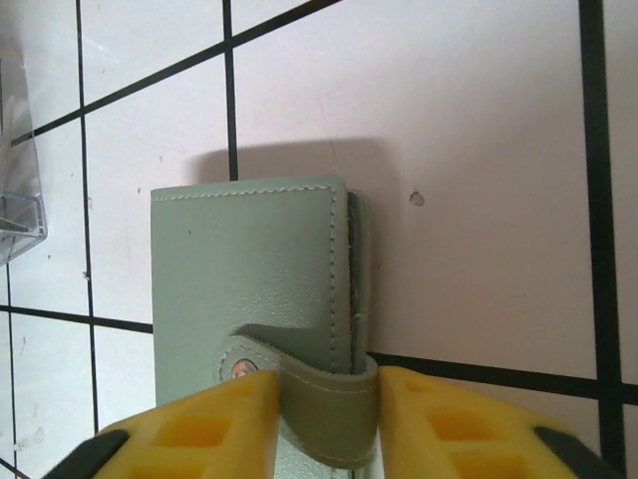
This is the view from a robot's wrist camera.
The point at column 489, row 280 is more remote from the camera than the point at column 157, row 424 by 2.2 cm.
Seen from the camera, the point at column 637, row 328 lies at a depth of 7.4 cm.
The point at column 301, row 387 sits 9.0 cm from the camera.
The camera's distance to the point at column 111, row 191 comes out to 17.4 cm.
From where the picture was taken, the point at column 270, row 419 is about 8.1 cm away.
